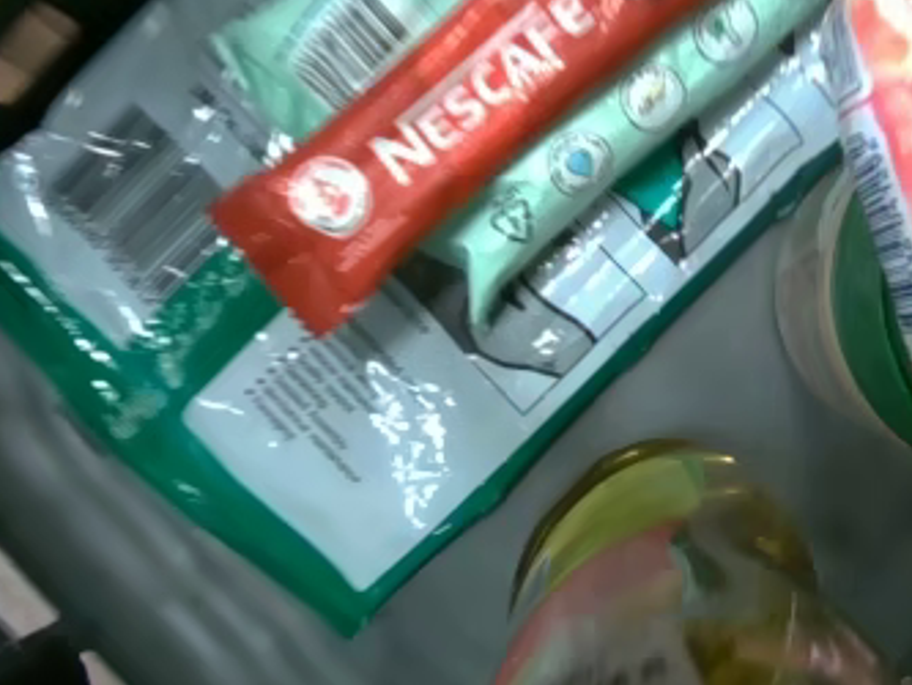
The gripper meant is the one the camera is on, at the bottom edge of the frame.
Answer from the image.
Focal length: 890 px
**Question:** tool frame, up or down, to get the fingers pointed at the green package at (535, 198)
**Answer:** up

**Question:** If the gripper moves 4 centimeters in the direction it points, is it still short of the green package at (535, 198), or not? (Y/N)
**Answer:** Y

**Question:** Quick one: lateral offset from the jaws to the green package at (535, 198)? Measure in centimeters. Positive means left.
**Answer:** +0.3

